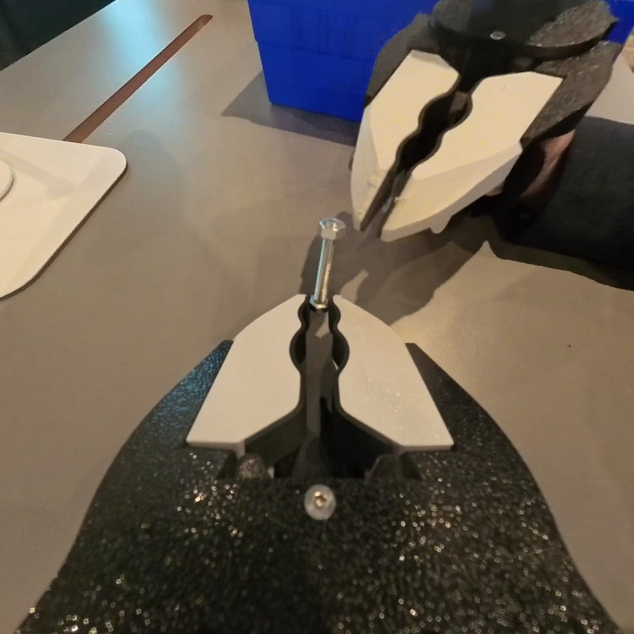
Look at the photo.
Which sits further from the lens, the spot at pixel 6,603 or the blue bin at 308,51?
The blue bin at 308,51 is deeper.

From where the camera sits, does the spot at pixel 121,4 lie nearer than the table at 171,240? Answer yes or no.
No.

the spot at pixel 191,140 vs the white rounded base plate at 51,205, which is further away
Farther: the spot at pixel 191,140

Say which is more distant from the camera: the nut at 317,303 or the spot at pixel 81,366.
The spot at pixel 81,366.

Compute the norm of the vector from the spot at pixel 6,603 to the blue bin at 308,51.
Looks like 39.9 cm.

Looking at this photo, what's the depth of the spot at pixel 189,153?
The camera is 25.3 cm from the spot at pixel 189,153.

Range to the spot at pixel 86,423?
Approximately 14.3 cm.

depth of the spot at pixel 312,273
Estimated at 19.1 cm.

